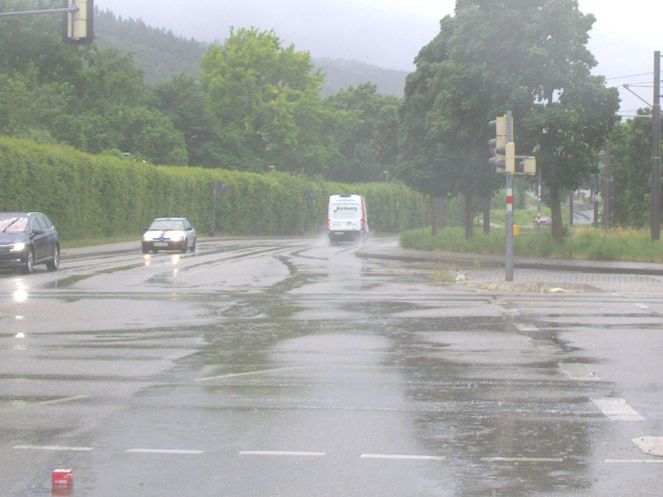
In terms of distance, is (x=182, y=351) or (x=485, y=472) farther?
(x=182, y=351)

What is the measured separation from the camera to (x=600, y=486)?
9581 mm

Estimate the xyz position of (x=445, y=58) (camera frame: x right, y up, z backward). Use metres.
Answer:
(4.12, 6.83, -64.92)

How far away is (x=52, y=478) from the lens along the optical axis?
32.4 feet

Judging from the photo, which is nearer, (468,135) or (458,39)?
(468,135)

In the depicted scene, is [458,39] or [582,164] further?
[458,39]

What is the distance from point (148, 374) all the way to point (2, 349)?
8.66ft

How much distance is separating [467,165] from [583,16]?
1212 cm

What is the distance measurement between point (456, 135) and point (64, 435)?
144 ft

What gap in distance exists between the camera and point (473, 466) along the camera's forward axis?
1030 centimetres

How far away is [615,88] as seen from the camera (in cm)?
5328

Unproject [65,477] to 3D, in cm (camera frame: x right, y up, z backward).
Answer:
(-139, -119, -948)

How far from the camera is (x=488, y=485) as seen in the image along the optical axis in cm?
966

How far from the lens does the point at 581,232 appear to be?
182ft

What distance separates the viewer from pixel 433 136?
211 ft

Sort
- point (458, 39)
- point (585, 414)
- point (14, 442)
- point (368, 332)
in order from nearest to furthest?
1. point (14, 442)
2. point (585, 414)
3. point (368, 332)
4. point (458, 39)

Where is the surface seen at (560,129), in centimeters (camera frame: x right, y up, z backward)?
(679, 349, -5311)

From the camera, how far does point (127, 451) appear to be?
35.7 feet

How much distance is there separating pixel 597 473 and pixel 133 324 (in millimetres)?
12978

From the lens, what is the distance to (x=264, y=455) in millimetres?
10669

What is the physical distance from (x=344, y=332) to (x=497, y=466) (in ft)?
33.1

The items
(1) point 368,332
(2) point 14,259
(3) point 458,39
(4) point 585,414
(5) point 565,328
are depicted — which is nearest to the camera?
(4) point 585,414

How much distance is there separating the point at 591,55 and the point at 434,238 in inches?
472
